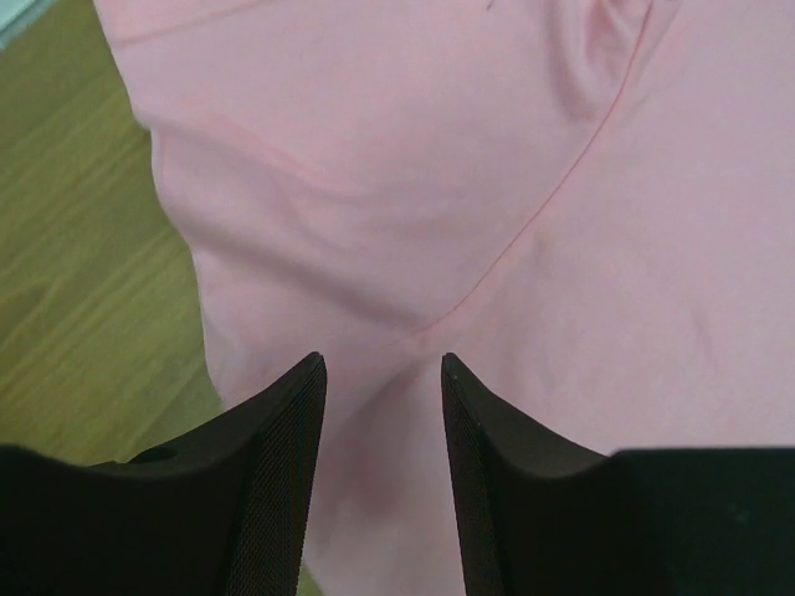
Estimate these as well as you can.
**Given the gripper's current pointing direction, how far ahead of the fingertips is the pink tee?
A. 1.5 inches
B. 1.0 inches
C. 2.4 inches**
C

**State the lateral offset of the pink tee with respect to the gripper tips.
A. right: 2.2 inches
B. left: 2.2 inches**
A

